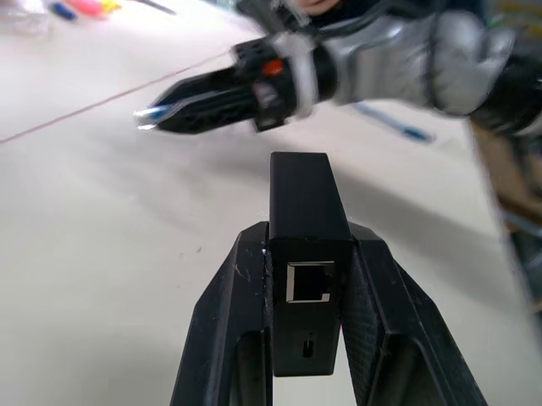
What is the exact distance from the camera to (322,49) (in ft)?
0.740

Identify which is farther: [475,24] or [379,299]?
[475,24]

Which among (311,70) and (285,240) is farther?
(311,70)

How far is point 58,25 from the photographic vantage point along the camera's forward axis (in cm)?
34.5

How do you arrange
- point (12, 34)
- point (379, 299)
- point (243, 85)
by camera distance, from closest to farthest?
point (379, 299), point (243, 85), point (12, 34)

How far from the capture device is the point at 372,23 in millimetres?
228

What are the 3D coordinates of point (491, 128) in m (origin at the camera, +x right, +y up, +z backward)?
(0.168, 0.059, -0.248)

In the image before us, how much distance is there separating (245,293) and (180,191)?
0.525 feet

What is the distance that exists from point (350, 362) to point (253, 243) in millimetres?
34

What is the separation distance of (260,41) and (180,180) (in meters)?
0.109

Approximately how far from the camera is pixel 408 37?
0.222m

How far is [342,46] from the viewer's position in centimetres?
22.7

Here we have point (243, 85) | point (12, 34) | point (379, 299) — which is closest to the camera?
point (379, 299)

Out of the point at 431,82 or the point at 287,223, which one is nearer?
the point at 287,223

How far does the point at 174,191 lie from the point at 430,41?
0.645 ft

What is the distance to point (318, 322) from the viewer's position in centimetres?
8.3

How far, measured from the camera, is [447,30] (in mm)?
217

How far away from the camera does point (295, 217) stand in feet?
0.264

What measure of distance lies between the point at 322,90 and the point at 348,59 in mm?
27

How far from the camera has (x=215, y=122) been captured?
22.0 centimetres

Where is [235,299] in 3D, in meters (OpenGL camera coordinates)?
(-0.007, -0.018, -0.063)

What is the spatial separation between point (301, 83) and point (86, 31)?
0.278m

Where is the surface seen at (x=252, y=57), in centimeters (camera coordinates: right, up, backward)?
(-1.1, 9.7, -21.5)
